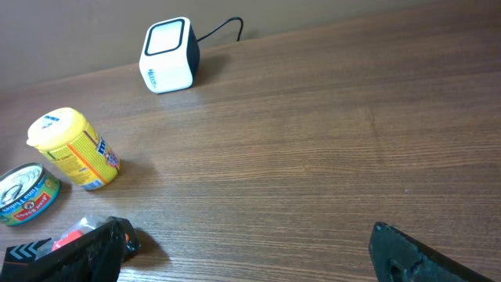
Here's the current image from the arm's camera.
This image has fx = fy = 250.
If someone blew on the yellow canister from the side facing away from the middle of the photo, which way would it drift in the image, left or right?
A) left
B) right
B) right
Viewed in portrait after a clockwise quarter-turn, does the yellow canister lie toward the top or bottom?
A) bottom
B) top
B) top
